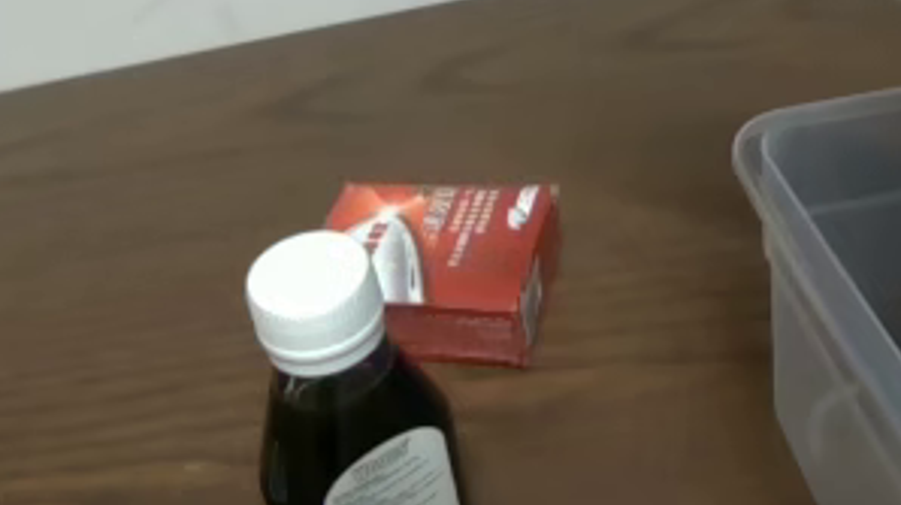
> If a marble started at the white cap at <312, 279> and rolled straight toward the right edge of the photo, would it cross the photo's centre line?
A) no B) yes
B) yes
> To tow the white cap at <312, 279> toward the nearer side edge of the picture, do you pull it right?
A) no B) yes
A) no
